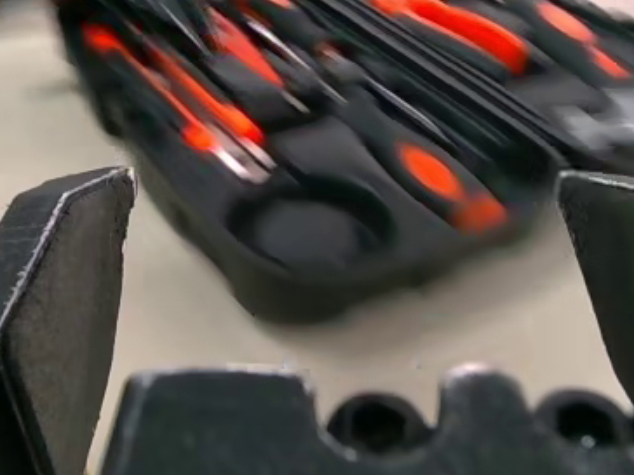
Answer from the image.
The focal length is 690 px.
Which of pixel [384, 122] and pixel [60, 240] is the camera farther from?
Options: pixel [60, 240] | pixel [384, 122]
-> pixel [384, 122]
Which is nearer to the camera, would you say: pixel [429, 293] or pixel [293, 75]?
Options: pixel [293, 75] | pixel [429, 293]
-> pixel [429, 293]
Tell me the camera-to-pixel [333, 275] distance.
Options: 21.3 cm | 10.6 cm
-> 21.3 cm
